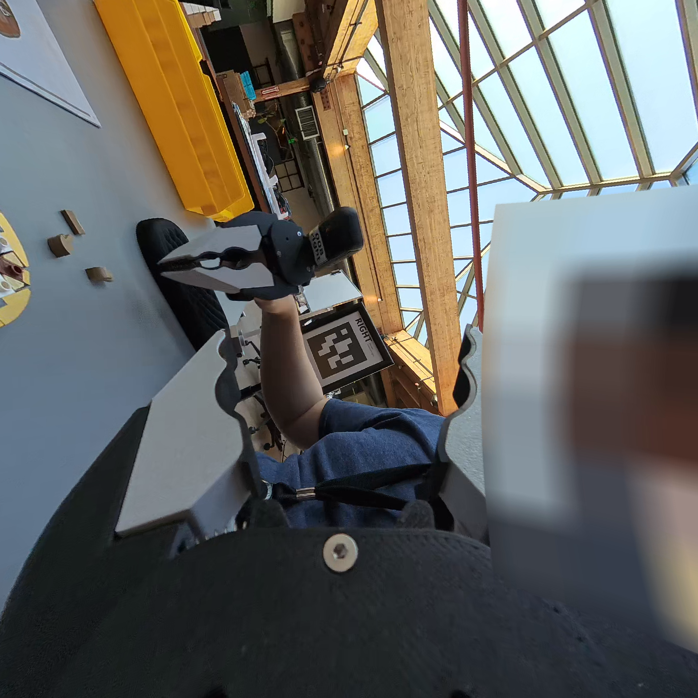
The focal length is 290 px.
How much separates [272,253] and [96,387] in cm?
19.9

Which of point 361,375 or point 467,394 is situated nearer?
point 467,394

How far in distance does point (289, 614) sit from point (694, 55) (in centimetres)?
563.1

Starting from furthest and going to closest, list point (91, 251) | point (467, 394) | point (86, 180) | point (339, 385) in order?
point (339, 385), point (86, 180), point (91, 251), point (467, 394)

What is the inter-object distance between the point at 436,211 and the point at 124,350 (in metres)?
4.978

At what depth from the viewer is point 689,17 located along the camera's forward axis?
9.568 feet

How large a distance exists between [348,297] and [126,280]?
305.2cm

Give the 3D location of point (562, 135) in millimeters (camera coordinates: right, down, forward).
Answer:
(3501, -3507, 4801)

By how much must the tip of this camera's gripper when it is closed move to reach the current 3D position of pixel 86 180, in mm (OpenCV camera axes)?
(-216, -125, 89)

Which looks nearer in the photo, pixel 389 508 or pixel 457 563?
pixel 457 563

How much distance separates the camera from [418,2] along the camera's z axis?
349.5 centimetres

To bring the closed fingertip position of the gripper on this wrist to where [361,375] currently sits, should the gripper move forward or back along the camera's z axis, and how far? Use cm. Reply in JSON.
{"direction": "forward", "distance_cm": 73.7}

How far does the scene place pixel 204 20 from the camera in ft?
8.126

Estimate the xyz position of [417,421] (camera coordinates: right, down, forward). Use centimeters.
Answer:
(8.1, 8.6, 35.0)

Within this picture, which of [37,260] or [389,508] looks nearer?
[37,260]

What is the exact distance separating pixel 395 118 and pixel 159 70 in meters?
4.591

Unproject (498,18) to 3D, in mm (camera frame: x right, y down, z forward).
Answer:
(2178, -4802, 4253)

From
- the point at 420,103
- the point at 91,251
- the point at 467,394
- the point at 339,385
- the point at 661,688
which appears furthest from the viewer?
the point at 420,103

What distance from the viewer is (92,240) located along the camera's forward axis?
22.4cm

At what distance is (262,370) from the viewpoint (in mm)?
456

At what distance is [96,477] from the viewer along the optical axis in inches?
2.63

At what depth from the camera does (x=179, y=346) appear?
30.8 centimetres

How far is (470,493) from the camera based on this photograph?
64mm

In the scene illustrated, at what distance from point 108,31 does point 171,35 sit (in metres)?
0.081

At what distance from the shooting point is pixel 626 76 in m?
3.697

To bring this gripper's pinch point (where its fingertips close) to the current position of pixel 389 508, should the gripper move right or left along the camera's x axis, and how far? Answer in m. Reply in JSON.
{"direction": "right", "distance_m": 0.032}

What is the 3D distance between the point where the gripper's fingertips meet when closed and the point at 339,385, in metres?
0.744
